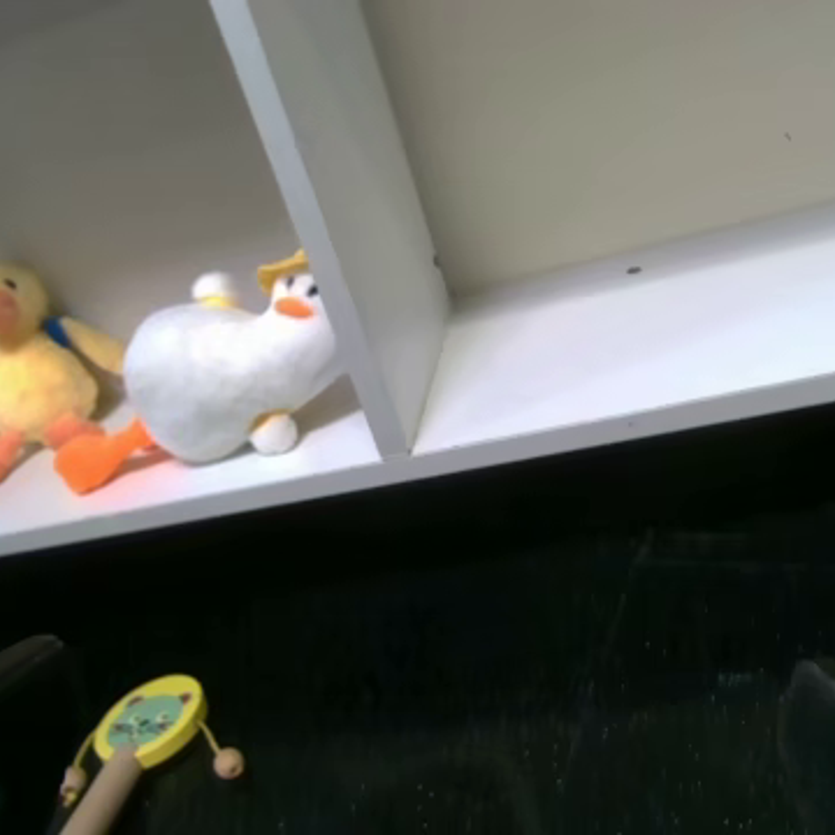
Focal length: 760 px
- Which edge of the yellow duck, right or left as the camera sees it, should a person grab to hold it at the end farthest from the gripper? Answer in JSON.
- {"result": "left"}
- Gripper shoves the rattle sideways, camera view: which way does it go, right or left? Answer in JSON.
- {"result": "left"}
- Which side should I shove the yellow duck from, right or left, so it slides out of the frame across the closer side edge? Answer in JSON.
- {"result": "right"}
- If I poke the rattle on its right side, will it slide toward the centre of the photo? Answer in JSON.
- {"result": "no"}
